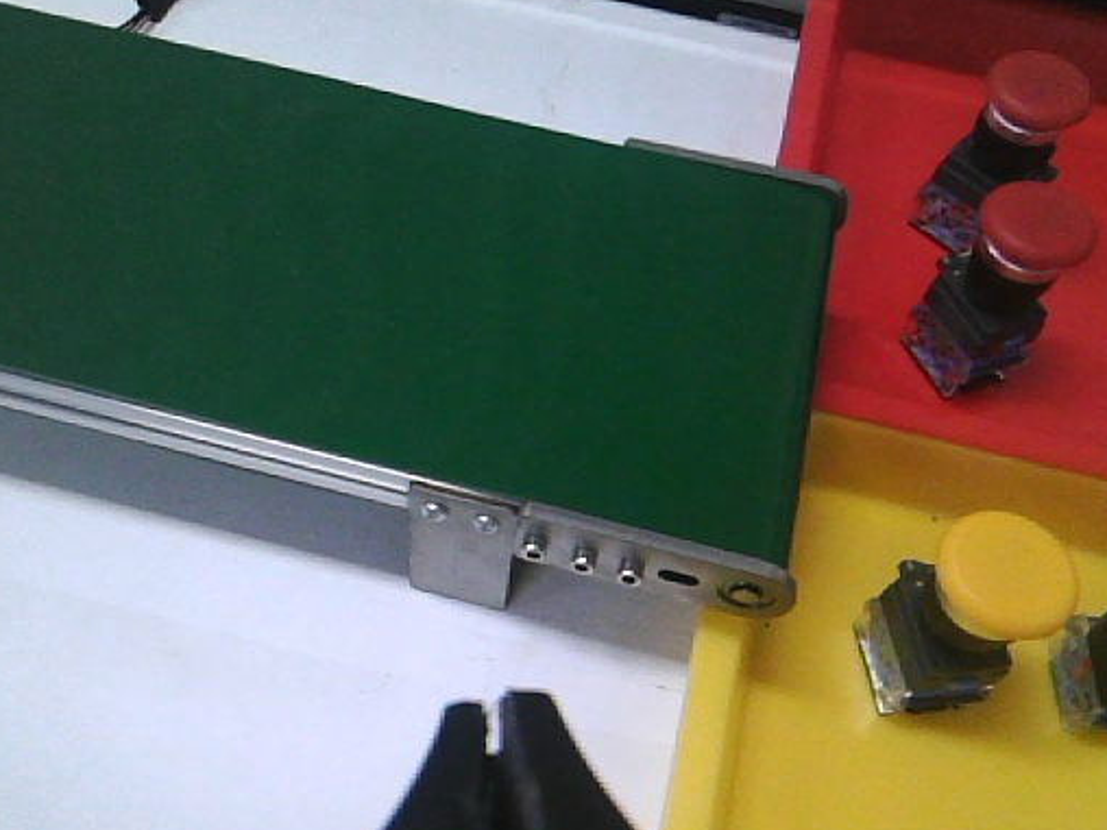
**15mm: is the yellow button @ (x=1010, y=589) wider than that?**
Yes.

